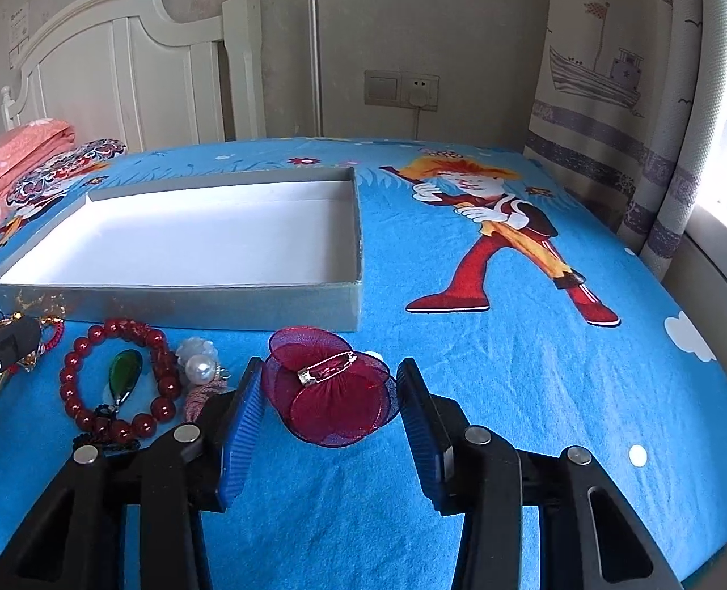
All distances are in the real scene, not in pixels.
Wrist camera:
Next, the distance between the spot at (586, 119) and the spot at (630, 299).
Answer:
35.5 centimeters
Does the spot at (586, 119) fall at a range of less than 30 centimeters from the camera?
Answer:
no
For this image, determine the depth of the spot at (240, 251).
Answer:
24.0 centimeters
